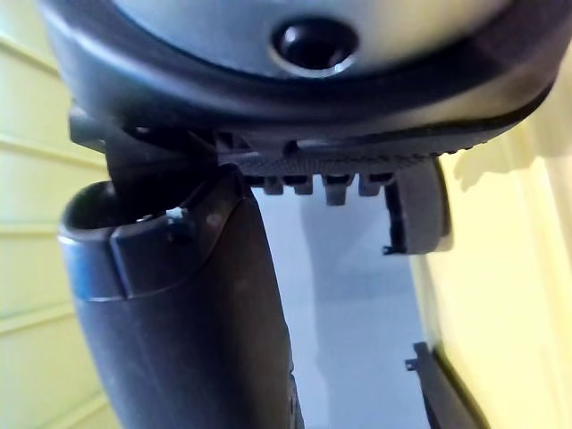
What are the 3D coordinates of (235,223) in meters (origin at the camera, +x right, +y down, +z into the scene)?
(-0.014, 0.001, 0.068)

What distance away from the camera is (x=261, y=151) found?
0.071 m

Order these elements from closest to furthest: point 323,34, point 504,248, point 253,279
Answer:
point 323,34, point 253,279, point 504,248

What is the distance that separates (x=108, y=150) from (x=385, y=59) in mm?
65

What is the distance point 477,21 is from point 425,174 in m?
0.205

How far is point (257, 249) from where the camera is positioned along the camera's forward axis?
0.253 ft

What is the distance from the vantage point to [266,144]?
2.58 inches

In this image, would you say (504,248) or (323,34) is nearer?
(323,34)

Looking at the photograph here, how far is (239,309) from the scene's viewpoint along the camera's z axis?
0.212ft

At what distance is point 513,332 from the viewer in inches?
6.00

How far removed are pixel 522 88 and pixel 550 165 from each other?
79mm

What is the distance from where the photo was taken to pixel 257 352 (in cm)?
7.0

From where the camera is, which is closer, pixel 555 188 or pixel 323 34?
pixel 323 34

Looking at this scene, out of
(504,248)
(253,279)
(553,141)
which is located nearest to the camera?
(253,279)

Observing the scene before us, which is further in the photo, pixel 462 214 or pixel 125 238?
pixel 462 214

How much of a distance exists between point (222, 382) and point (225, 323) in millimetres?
14

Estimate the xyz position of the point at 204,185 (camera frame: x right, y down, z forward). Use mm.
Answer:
(-21, -8, 64)

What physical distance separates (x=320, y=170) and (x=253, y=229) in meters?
0.028

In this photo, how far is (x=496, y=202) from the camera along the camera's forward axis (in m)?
0.152

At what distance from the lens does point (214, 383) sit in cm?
6.1

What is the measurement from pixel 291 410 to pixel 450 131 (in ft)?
0.308

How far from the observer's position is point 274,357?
0.078m

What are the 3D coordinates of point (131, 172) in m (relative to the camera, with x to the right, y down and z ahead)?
(-0.040, -0.012, 0.068)
